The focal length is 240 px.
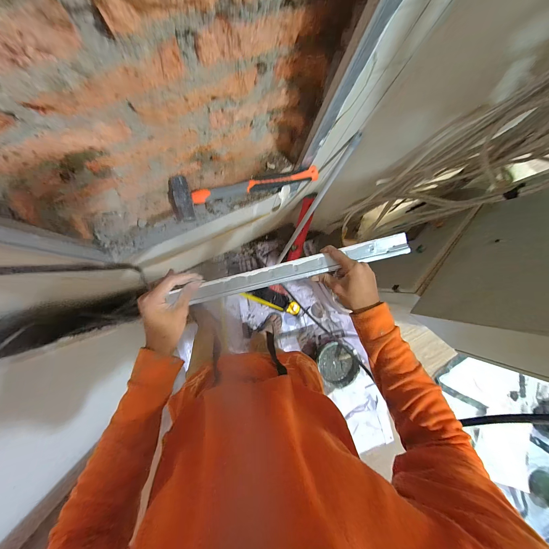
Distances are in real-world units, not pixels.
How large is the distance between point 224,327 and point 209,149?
106.6cm

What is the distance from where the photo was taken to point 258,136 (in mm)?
545

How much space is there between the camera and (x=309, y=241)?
1.31 meters

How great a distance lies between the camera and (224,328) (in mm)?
1391

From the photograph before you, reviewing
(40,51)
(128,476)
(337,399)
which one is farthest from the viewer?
(337,399)

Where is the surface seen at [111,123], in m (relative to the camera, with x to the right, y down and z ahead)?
(-0.232, -0.214, 0.337)

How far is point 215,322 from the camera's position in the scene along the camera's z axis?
4.576 feet

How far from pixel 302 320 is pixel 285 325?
10.6 cm

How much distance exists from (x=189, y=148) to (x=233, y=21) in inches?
8.77

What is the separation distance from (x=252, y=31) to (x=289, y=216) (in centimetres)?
90.5

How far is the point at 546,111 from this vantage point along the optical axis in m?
0.45

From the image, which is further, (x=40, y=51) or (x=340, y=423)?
(x=340, y=423)

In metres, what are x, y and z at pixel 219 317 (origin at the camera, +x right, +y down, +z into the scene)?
(-0.324, 0.253, 1.395)

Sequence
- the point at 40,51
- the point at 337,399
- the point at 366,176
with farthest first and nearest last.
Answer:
the point at 337,399 > the point at 366,176 > the point at 40,51

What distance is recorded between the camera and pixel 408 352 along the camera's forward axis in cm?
40.6

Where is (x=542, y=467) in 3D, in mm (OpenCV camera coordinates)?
(1860, 1338, 1650)

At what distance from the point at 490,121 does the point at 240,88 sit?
1.750ft

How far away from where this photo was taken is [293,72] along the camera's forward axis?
1.352ft

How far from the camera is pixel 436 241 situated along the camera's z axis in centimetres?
77.1

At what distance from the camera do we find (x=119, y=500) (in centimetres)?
28.1

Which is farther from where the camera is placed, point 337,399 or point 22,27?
point 337,399

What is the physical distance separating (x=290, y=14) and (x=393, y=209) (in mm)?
1177
